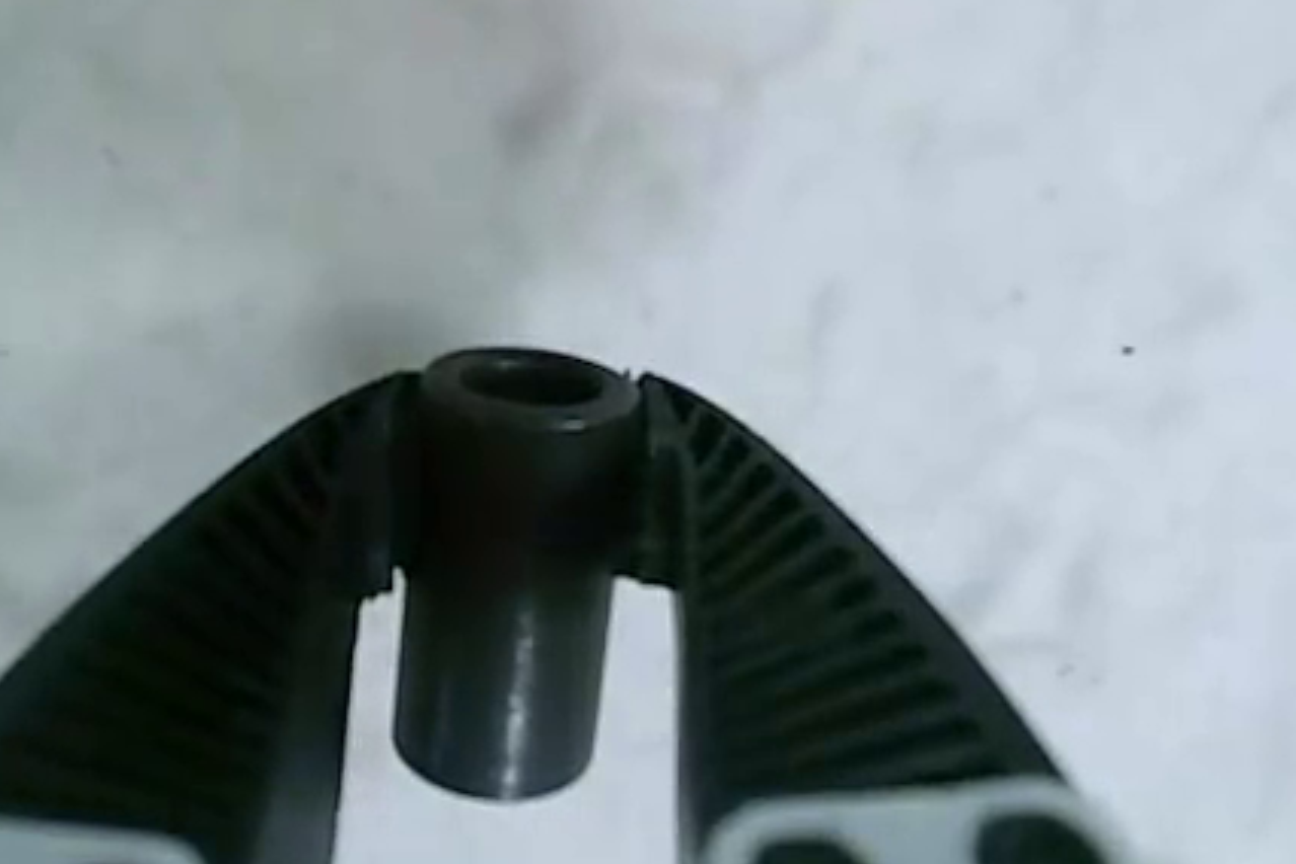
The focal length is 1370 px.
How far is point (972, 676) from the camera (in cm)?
9.2
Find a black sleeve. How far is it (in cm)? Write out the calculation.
Location: (509, 655)
Endpoints: (506, 801), (527, 352)
Apparent size = √((527 − 506)² + (801 − 352)²) = 449 px
Actual size ≈ 4.0 cm
Depth = focal length × actual size / apparent size = 1370 × 4.0 / 449 = 12.2 cm
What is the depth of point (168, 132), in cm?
14.0
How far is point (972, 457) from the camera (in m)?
0.153
